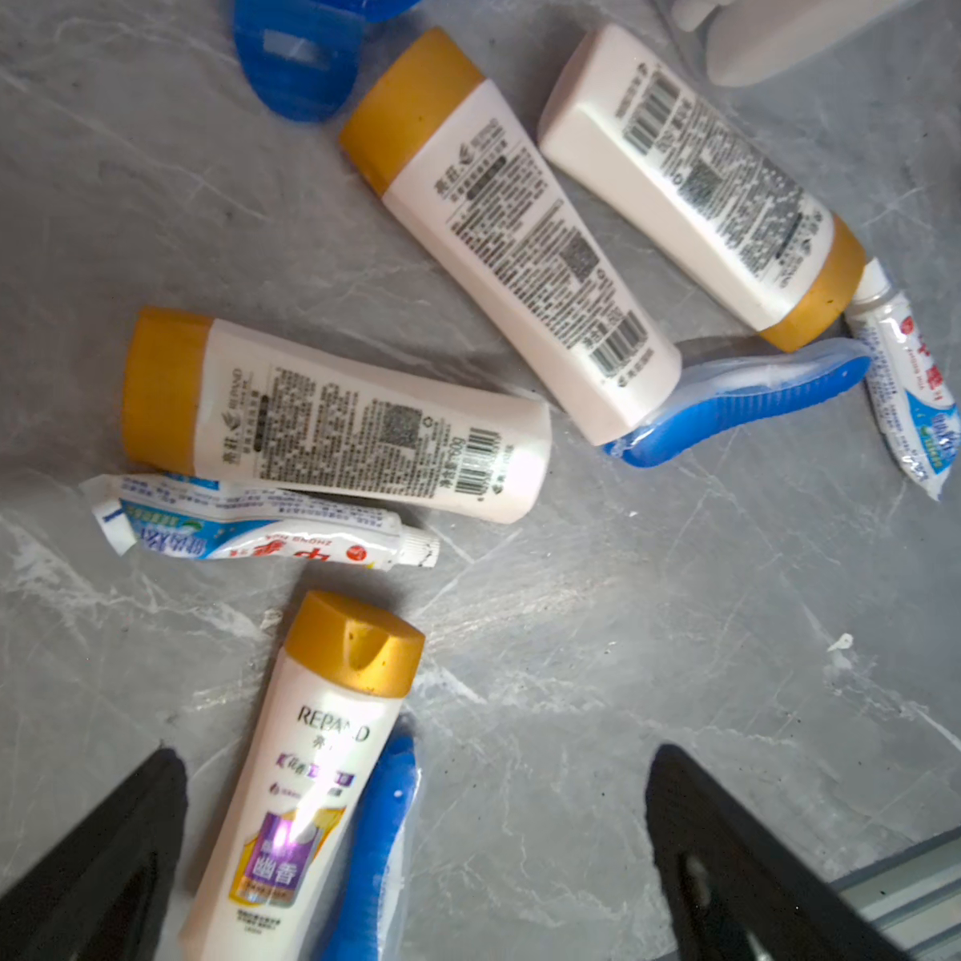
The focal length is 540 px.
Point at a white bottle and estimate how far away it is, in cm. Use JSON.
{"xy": [434, 138], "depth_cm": 14.2}
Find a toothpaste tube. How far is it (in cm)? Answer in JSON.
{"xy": [194, 518], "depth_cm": 15.2}
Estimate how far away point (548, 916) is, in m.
0.228
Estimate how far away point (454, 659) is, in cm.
19.7
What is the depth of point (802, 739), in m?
0.245
